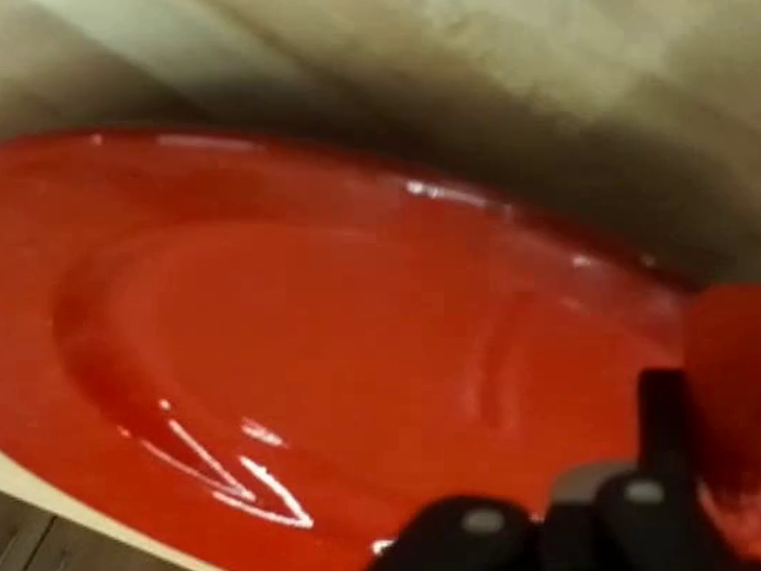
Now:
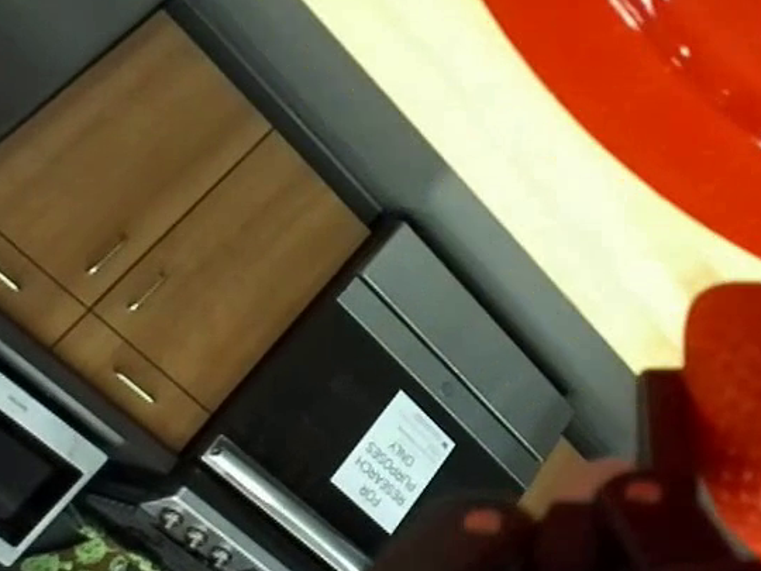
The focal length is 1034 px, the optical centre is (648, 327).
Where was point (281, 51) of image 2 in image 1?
hidden
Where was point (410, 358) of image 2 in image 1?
hidden
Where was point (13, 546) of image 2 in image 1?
out of view
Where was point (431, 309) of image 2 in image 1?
hidden
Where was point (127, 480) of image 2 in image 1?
out of view
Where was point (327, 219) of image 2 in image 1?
hidden
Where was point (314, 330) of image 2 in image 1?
hidden
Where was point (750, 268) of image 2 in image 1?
out of view
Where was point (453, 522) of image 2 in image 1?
on the gripper
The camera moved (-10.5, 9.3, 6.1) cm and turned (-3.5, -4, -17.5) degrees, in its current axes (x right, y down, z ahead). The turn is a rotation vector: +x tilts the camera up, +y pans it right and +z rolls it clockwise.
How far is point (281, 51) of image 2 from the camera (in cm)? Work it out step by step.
Same point in image 1: hidden, so can't triangulate
Estimated depth ≈ 237.7 cm
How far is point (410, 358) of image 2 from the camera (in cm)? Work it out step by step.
Same point in image 1: hidden, so can't triangulate
Estimated depth ≈ 263.9 cm
